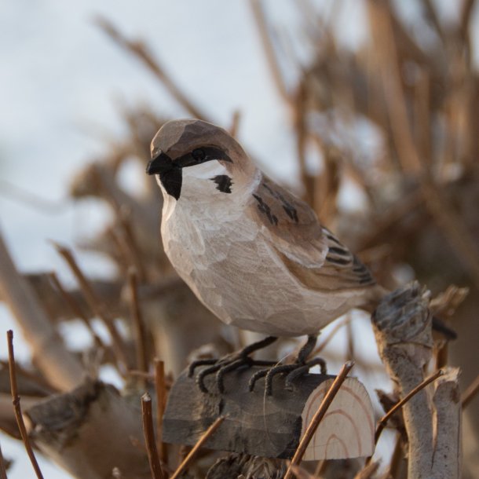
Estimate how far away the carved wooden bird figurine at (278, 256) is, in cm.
339.9
